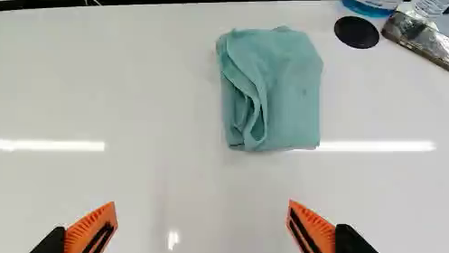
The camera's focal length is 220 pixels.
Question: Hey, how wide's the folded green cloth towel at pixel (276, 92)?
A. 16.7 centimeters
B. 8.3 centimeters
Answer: A.

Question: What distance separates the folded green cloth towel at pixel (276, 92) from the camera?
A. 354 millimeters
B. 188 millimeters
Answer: A.

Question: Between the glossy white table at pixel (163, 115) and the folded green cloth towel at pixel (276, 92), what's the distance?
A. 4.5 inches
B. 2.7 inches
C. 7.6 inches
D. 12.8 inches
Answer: C.

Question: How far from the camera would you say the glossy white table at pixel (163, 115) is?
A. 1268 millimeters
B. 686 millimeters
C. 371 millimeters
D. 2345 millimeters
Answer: C.

